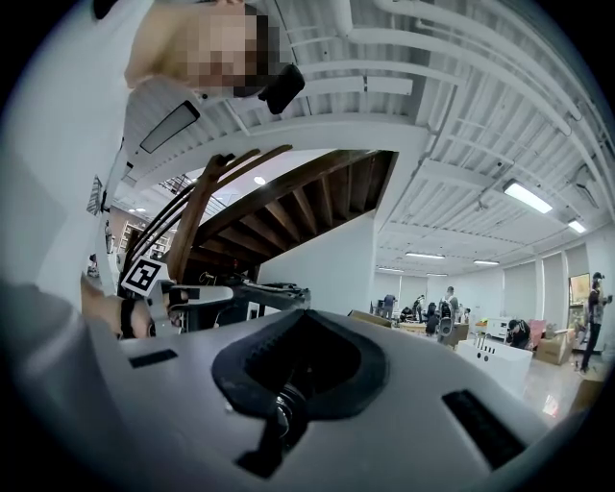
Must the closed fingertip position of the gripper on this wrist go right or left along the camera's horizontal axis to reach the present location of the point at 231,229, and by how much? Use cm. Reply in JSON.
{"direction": "left", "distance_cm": 81.5}

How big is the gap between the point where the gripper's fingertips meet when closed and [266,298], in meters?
0.942

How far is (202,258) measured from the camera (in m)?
1.558

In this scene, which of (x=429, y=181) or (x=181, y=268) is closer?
(x=181, y=268)

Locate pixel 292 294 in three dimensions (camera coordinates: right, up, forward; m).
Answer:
(-0.123, -0.428, 1.140)

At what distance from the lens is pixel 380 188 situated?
1801 mm

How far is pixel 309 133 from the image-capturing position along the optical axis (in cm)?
105.6

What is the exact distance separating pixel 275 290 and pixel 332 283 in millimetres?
1255

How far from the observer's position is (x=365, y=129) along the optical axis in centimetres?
91.2

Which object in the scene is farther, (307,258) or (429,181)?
(307,258)

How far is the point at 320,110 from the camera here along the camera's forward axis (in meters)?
1.013

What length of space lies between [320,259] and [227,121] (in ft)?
7.181

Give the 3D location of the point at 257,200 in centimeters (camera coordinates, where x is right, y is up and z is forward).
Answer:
(-44.0, 36.3, 119.7)

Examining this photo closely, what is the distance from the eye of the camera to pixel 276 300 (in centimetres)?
95.6

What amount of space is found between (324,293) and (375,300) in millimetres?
4998

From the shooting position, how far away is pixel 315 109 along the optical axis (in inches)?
39.77

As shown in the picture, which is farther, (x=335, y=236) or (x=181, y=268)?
(x=335, y=236)

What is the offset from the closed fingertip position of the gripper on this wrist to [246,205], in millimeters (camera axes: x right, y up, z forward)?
(-535, 381, 1102)

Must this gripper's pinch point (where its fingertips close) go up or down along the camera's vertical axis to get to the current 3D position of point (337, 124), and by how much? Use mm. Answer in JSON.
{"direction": "up", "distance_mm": 965}

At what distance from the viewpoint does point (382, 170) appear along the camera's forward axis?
4.844ft

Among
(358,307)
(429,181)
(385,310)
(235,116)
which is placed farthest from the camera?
(385,310)

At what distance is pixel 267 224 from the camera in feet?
5.564

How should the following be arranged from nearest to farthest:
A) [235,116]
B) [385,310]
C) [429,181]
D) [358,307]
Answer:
1. [235,116]
2. [429,181]
3. [358,307]
4. [385,310]

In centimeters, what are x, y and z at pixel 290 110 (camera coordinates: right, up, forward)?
(-15.2, 117.8, 103.6)

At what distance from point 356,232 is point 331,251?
0.515m

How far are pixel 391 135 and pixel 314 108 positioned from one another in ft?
2.282

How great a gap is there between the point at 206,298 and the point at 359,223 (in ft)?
7.750
